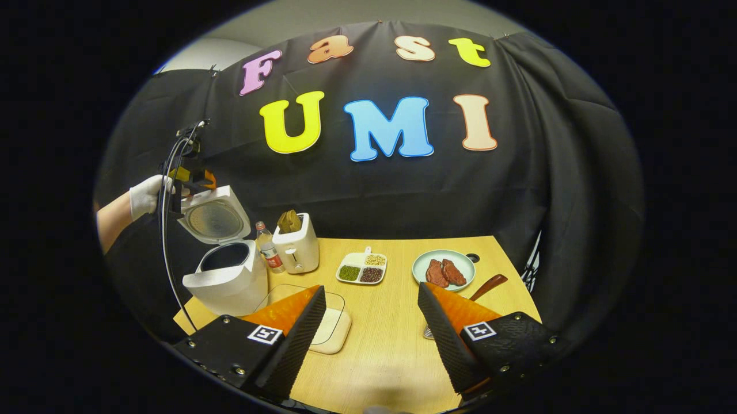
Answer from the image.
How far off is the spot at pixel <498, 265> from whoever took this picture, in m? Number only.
0.475

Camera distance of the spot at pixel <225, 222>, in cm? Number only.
48.7

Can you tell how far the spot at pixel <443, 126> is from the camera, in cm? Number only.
64.0

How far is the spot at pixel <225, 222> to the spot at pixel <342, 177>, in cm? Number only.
50.7

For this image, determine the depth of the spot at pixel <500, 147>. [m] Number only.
0.621

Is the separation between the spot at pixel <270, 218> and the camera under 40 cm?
No.

